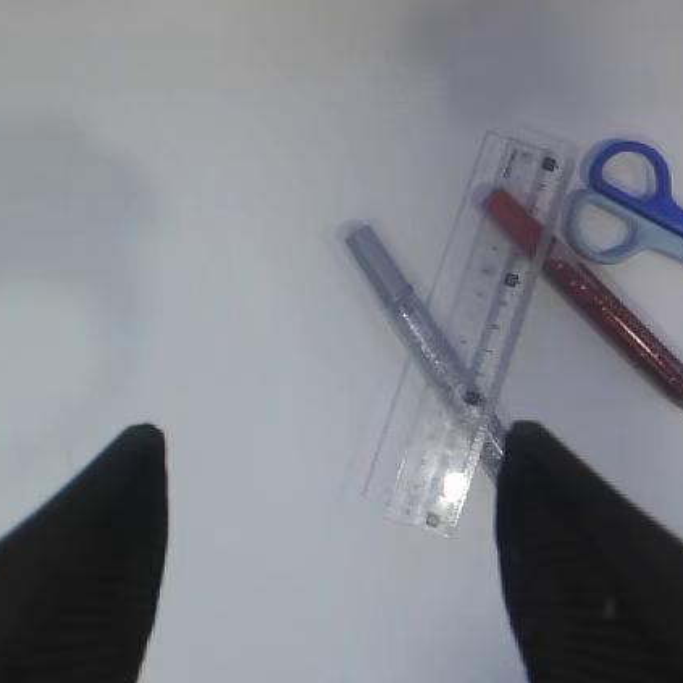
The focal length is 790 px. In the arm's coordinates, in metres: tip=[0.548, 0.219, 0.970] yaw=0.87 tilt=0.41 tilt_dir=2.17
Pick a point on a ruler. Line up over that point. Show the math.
Ruler: pixel (470, 331)
Where the gripper would land: (268, 358)
Error right in the image ≈ 0.082 m
Error up in the image ≈ 0.012 m
Image right, in the arm's axes = (cos(yaw), sin(yaw)) = (cos(0.87), sin(0.87)) = (0.645, 0.764)
Image up, in the arm's axes = (-sin(yaw), cos(yaw)) = (-0.764, 0.645)
Move = error right × image right + error up × image up = 0.082 × (0.645, 0.764) + 0.012 × (-0.764, 0.645) = (0.044, 0.070) m
Goal = tip + move = (0.548, 0.219) + (0.044, 0.070) = (0.592, 0.289) m
Length of the move = √(0.044² + 0.070²) = 0.083 m
Lined up already (within 0.02 m)? 0.083 ≥ 0.02, so no
